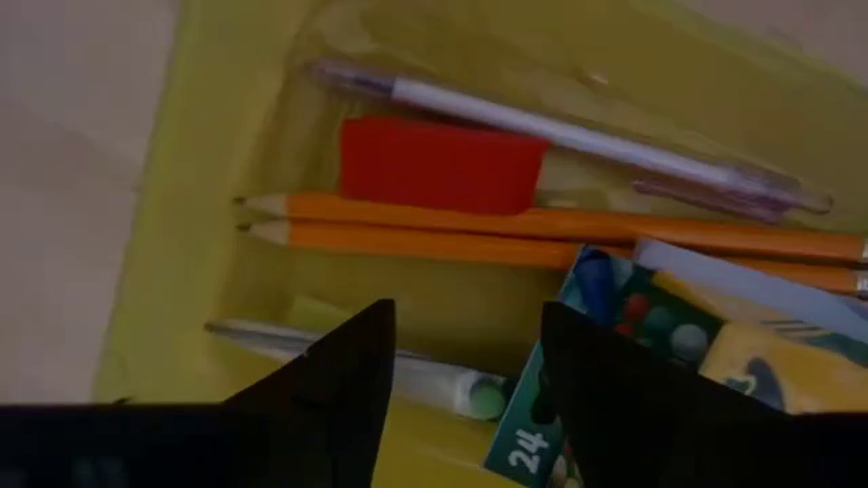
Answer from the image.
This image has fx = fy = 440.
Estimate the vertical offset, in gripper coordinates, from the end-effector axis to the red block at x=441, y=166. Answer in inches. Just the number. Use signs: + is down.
-1.5
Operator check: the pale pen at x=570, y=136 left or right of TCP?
right
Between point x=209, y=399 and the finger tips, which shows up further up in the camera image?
the finger tips
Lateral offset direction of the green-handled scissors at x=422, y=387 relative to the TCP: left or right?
left
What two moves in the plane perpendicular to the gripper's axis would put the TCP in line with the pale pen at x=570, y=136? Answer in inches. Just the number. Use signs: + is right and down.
0.9, -1.8
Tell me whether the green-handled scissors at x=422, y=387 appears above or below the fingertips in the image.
below
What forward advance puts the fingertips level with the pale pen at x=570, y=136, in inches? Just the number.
0.6
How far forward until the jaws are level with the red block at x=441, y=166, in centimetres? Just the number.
1.0
